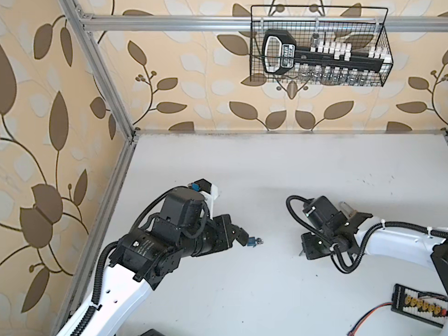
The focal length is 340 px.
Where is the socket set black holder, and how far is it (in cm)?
(331, 57), 84.0 cm
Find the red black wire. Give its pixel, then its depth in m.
(361, 320), 0.823 m
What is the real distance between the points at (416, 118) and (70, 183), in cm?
112.3
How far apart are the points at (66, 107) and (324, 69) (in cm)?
69.3
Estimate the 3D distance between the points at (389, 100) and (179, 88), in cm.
70.8
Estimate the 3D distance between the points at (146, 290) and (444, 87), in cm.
106.6
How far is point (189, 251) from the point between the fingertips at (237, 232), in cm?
16.8
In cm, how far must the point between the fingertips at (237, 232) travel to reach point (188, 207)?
21.2
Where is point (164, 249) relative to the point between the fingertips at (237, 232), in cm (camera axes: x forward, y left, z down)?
-24.0, 8.7, -2.0
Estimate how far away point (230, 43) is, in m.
0.989
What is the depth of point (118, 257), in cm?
49.6
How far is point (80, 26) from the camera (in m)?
0.937
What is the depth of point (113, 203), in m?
1.065
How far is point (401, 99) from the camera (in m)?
1.157
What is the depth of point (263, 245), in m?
0.953
